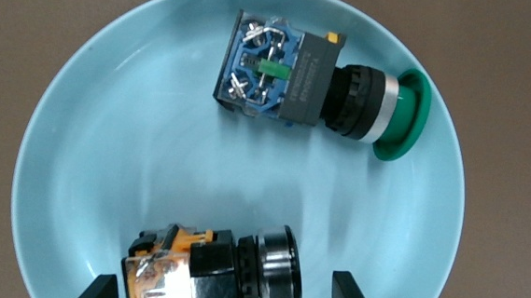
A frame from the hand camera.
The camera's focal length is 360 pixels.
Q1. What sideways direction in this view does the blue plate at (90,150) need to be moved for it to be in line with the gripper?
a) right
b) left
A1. a

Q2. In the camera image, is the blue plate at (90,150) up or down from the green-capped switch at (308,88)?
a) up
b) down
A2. b

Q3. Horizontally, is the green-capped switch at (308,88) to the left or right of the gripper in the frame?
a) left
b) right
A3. b

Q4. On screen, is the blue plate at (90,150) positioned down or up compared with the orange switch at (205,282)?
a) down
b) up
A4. b

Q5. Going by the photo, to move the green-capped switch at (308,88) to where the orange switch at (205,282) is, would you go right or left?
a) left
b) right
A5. a

